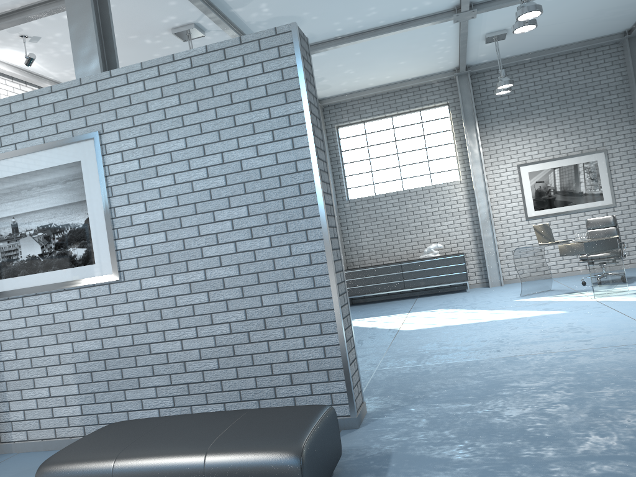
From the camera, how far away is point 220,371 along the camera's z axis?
11.6 feet

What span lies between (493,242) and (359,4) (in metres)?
5.04

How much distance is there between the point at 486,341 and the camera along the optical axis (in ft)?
17.3

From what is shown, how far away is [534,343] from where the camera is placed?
4857mm

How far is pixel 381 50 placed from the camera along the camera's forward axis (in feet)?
27.7

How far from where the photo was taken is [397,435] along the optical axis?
122 inches

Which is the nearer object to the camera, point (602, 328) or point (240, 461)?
point (240, 461)

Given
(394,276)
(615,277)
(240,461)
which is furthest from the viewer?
(394,276)

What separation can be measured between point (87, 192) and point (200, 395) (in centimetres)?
156

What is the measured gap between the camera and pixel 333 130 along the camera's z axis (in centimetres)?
1078

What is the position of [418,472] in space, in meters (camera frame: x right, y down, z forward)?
(0.47, 1.09, 2.56)

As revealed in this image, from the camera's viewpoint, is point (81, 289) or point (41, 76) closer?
point (81, 289)

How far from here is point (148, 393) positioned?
144 inches

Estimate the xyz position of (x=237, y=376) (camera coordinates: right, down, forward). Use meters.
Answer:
(-0.51, 0.88, 3.50)

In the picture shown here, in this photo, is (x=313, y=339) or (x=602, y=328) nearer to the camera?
(x=313, y=339)

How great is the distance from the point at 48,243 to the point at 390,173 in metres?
7.76

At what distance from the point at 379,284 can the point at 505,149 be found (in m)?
3.35

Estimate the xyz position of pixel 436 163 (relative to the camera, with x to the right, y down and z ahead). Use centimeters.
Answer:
(226, -143, 1051)

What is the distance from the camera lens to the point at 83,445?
8.58ft

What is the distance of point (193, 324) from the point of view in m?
3.57

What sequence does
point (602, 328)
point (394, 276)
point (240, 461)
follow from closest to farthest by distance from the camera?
point (240, 461), point (602, 328), point (394, 276)

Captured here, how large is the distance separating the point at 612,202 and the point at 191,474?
30.8 ft

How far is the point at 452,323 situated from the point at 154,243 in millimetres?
4149
